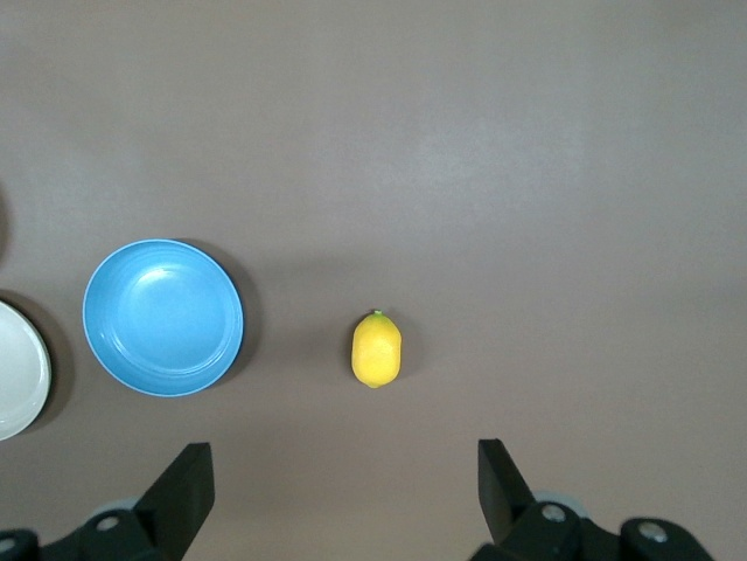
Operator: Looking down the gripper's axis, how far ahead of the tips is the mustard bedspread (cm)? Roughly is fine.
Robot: Not in this picture.
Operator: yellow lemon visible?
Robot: Yes.
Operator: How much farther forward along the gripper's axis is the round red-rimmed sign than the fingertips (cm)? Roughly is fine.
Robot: Can't see any round red-rimmed sign.
